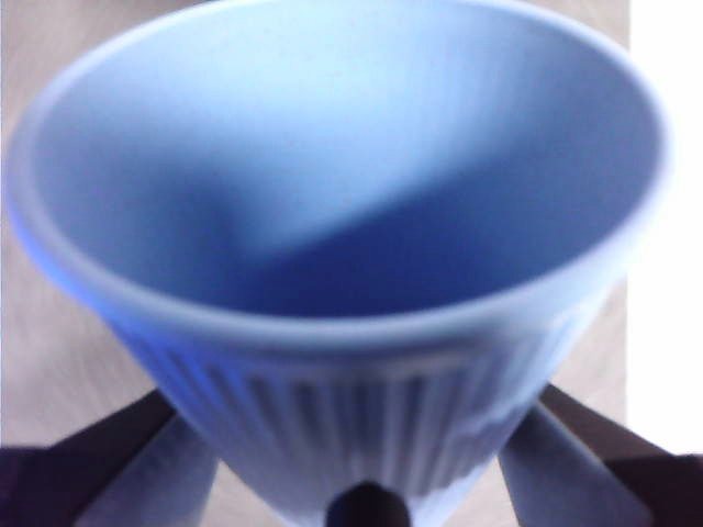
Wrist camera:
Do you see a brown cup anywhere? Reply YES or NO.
NO.
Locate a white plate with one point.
I'd need a view that shows the white plate, and this one doesn't.
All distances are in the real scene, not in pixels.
How far is it from the point at (655, 447) over to the point at (399, 62)? Answer in a sentence.
From the point at (655, 447) to the point at (399, 62) it is 8 centimetres.
